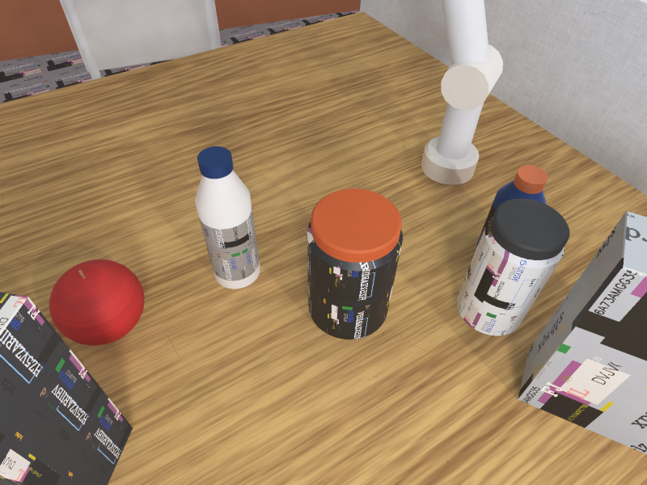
Question: What's the camera's distance to the jar at (352, 261)? Answer in centimetres. Leave out the unit.
Answer: 38.6

Question: Distance from camera to point (331, 140): does it exceed 200 cm? Reply YES or NO.
Answer: NO

Question: Please give distance of point (331, 140) from the jar at (352, 261). Answer in centimetres. Leave out the unit.
Answer: 36.0

Question: Estimate the camera's range to the bottle at (226, 220). Answer in centimetres. Leave out the unit.
Answer: 44.0

Question: Depth estimate for point (645, 433), please. Answer in centimetres. Leave out the unit.
Answer: 39.1

Question: Tell me the distance between the camera and point (371, 279). Answer in centimetres. Leave out the unit.
Answer: 40.2

